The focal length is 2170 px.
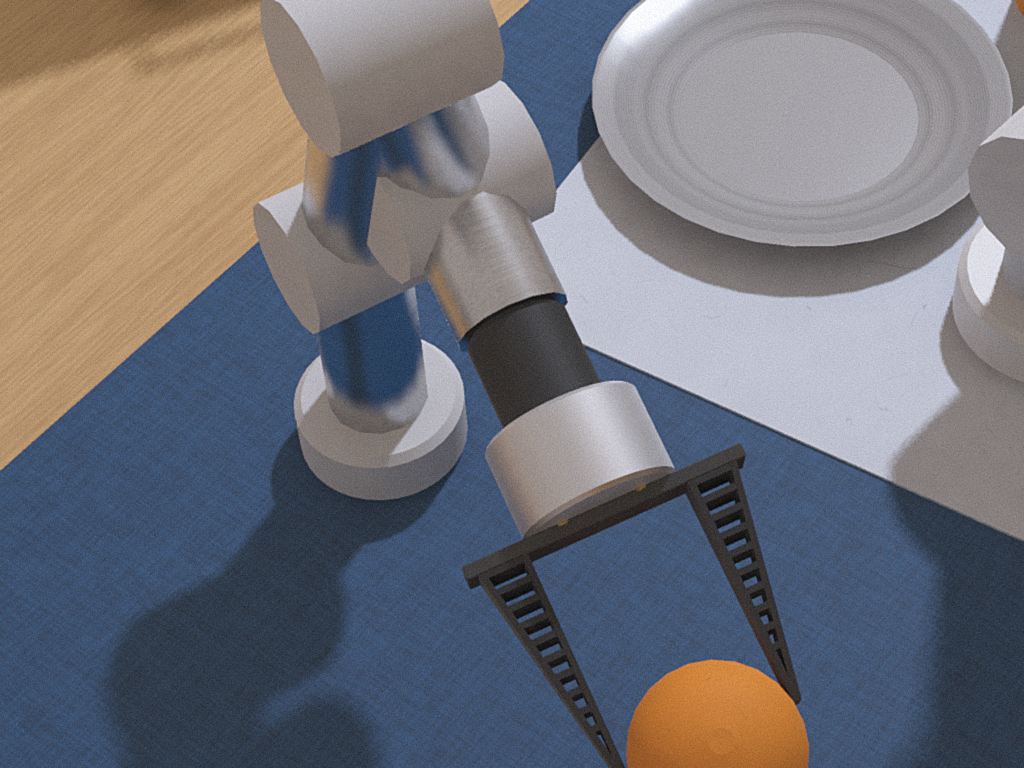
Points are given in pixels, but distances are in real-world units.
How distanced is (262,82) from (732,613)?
1276mm

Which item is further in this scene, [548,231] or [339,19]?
[548,231]

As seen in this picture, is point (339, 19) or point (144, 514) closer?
point (339, 19)

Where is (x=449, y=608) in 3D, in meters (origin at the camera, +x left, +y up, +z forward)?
(0.030, -0.107, 1.037)

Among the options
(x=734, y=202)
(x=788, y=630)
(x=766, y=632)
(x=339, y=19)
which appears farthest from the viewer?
(x=734, y=202)

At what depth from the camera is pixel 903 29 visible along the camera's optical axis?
1250 millimetres

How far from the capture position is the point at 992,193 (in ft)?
3.400

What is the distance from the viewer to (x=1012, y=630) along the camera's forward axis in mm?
1016

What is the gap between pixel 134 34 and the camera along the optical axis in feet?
7.329

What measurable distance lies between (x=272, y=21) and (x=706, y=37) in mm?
495

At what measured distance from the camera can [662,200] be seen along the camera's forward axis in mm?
1161

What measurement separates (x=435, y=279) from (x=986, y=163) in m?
0.297

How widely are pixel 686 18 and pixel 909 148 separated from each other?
0.156m

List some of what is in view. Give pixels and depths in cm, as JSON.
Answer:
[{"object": "plate", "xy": [800, 112], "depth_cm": 122.3}]

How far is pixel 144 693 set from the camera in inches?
39.97

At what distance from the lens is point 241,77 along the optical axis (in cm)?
218.8

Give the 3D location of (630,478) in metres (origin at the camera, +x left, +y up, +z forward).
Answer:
(-0.046, -0.037, 0.842)

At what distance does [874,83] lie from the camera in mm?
1234
